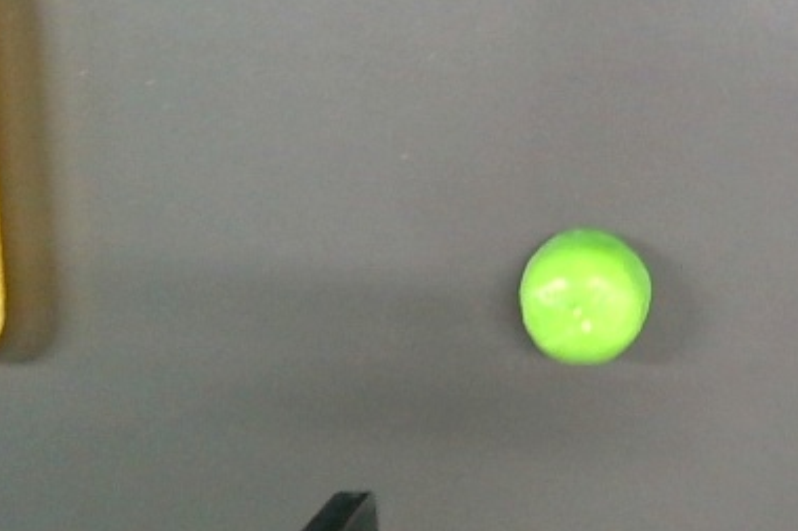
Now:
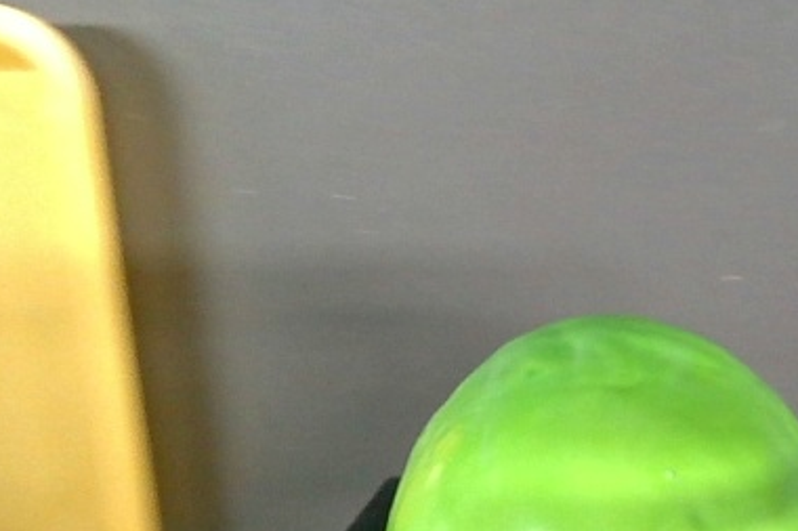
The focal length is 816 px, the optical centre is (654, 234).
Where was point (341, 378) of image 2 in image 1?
[147, 210]
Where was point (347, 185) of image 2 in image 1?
[156, 79]
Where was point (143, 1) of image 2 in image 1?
out of view
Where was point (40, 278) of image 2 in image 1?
out of view
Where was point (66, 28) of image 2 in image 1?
out of view
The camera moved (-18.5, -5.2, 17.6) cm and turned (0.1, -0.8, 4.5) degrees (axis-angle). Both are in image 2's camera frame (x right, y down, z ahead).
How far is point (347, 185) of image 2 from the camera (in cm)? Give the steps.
Match in image 1: (156, 79)
Lens distortion: small
Corrected for the turn = (156, 79) rotated by (-0.1, 0.8, -4.5) degrees = (161, 121)
Shift in x = 161 − 347 = -186 px
Pixels from centre = 161 − 654 = -493 px
Depth = (focal length × move right − pixels from centre × move ahead) / shift = (816 × (-18.5) − (-493) × 17.6) / (-186) = (-15096 − (-8676.8)) / (-186) = -6419.2 / (-186) = 34.5 cm
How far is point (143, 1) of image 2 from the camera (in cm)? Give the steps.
Match in image 1: out of view, so can't triangulate
Depth ≈ 32.4 cm
